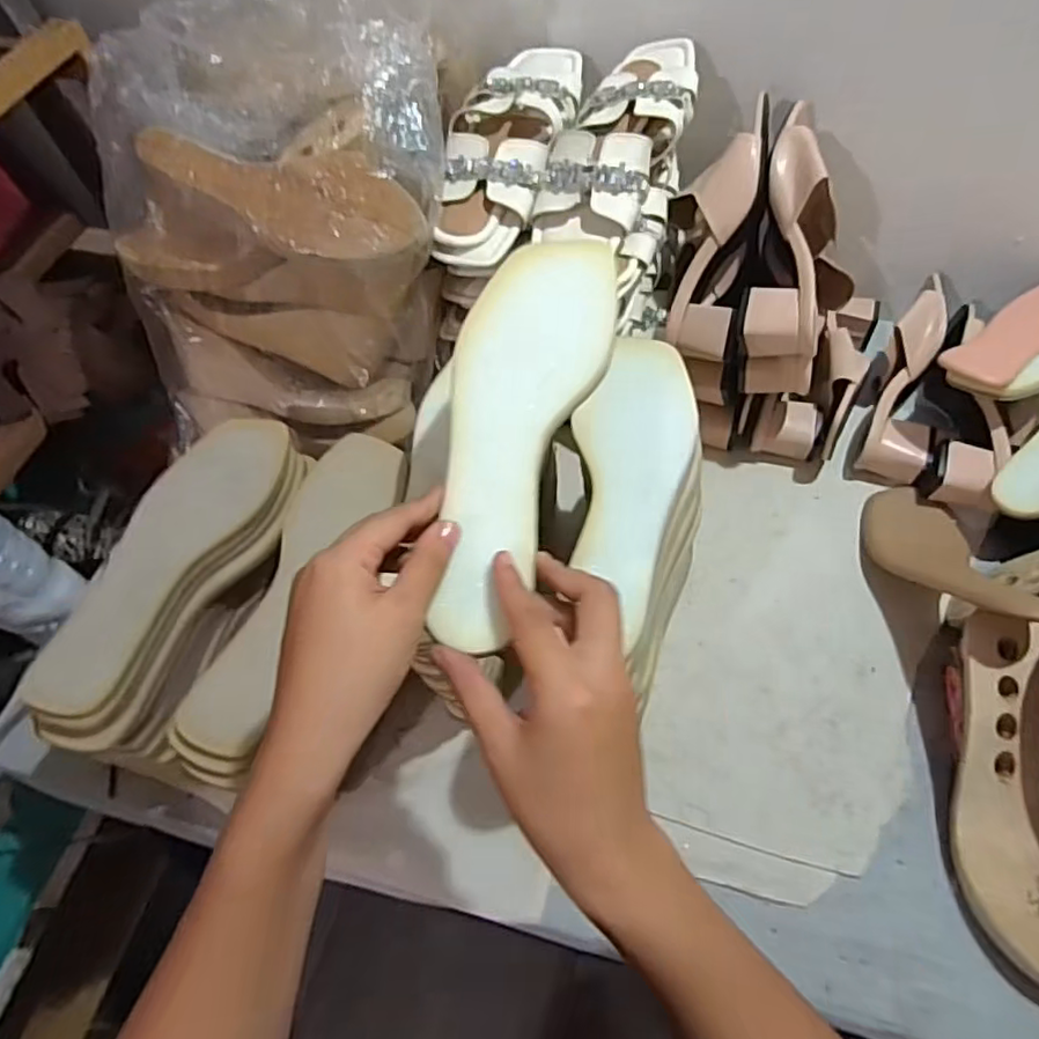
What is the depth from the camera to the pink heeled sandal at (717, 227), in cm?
64.6
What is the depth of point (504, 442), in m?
0.361
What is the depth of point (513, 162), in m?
0.592
